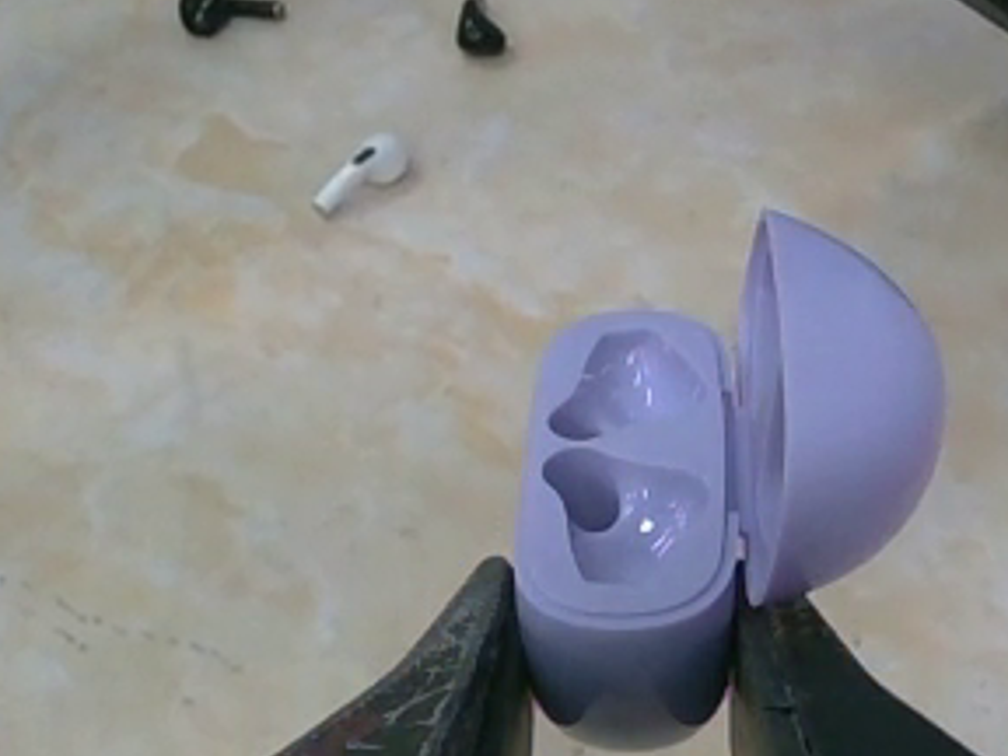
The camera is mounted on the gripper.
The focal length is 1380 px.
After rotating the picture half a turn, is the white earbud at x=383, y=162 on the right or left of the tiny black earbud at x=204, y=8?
left
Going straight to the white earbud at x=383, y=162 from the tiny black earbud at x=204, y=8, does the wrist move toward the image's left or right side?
right
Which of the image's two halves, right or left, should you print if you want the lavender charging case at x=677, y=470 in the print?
right
